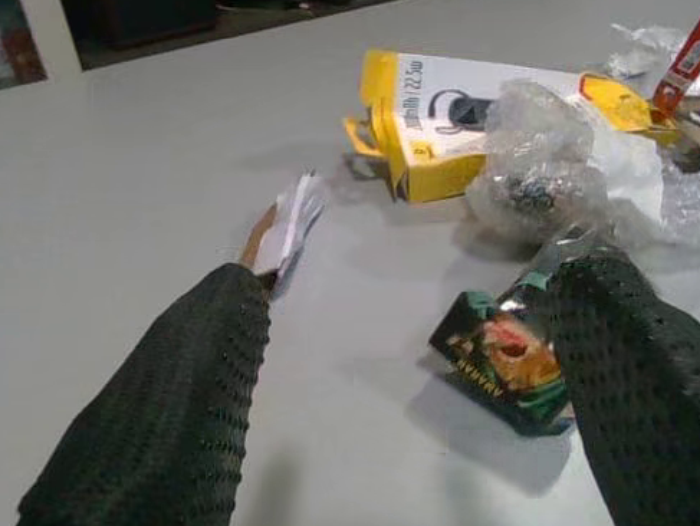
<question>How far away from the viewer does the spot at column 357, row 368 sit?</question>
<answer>I'd say 25.4 centimeters.</answer>
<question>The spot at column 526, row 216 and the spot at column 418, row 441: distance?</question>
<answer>Approximately 11.9 centimeters.</answer>
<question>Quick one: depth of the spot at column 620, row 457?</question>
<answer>About 7.8 centimeters.</answer>
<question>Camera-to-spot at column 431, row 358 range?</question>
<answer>25.7 centimeters or so.</answer>
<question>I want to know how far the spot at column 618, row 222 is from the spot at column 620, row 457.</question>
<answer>Estimated: 21.5 centimeters.</answer>
